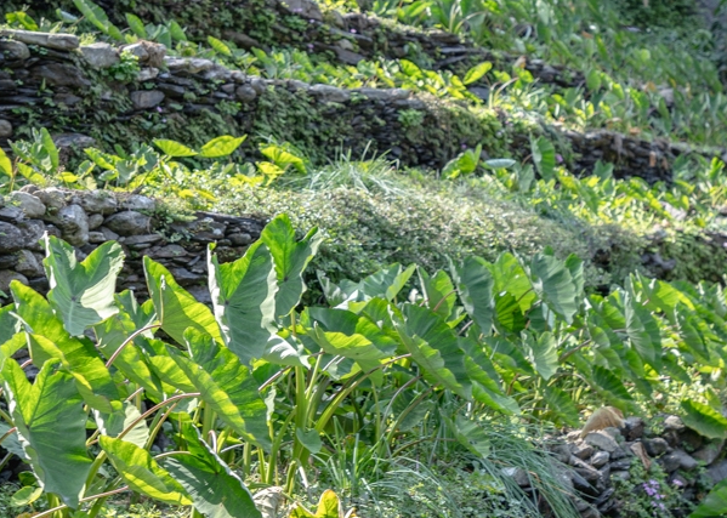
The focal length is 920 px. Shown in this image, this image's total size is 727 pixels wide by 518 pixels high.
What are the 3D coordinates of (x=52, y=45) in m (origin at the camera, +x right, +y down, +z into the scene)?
(-1.60, -1.10, 4.74)

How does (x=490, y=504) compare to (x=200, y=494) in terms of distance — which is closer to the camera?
(x=200, y=494)

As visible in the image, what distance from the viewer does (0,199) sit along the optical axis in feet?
11.4

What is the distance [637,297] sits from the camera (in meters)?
4.48

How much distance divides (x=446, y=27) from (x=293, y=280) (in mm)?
5680

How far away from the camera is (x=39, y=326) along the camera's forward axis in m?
2.26

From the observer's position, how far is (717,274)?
6746 millimetres

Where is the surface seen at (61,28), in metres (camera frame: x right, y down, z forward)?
(-1.75, -1.34, 5.32)

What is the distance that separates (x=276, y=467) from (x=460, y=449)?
787mm

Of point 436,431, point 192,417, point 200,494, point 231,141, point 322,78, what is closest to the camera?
point 200,494

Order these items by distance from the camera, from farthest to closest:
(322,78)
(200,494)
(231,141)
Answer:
(322,78) → (231,141) → (200,494)

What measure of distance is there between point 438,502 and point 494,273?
3.58 ft

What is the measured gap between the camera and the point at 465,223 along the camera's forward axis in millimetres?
4975

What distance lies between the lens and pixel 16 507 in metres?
2.53

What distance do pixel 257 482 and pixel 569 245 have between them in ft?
10.3

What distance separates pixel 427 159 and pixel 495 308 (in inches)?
110

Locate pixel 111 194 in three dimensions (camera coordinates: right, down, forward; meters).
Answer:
(-1.07, -0.28, 3.93)

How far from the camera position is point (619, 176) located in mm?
7767

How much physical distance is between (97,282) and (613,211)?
4.71 m

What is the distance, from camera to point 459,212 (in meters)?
5.02

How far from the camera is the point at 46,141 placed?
13.6 ft

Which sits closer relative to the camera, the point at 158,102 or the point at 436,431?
the point at 436,431

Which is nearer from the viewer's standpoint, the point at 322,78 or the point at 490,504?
the point at 490,504
